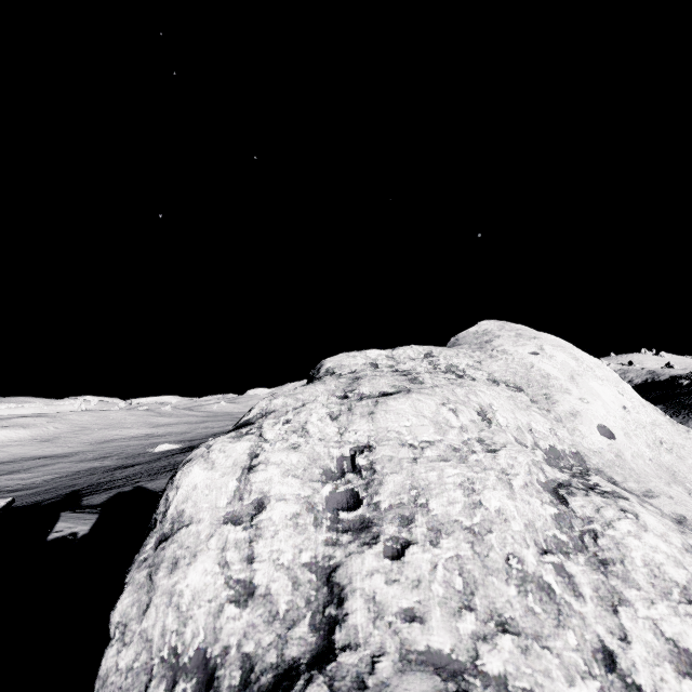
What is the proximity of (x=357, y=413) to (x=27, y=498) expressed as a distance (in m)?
48.2

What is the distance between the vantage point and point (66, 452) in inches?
2940

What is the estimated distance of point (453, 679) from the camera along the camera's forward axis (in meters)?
0.56

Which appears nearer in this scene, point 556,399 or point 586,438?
point 586,438

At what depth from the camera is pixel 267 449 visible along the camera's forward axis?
3.42 feet

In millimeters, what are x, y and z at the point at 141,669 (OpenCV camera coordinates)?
(-420, 664, 710)

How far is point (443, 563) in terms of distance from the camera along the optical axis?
2.43 feet

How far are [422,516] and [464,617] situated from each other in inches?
8.1

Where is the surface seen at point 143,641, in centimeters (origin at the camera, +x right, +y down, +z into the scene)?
(-43, 63, 74)

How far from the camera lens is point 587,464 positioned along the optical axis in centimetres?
128

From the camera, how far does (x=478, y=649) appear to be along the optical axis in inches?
24.3

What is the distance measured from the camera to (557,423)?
142 centimetres

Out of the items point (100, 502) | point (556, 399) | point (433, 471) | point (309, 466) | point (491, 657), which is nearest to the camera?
point (491, 657)

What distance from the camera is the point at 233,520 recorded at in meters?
0.88

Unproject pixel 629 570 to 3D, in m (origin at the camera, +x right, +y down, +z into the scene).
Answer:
(0.63, 0.50, 0.77)

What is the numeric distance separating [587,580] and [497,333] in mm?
1754

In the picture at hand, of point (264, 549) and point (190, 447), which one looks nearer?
point (264, 549)

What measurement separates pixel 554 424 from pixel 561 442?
10 cm

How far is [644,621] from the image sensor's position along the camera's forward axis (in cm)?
68

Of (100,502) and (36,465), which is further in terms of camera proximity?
(36,465)

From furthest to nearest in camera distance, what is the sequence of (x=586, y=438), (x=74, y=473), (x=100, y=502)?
(x=74, y=473) > (x=100, y=502) > (x=586, y=438)

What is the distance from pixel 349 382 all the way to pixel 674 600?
3.43ft

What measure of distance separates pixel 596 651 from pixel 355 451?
62cm
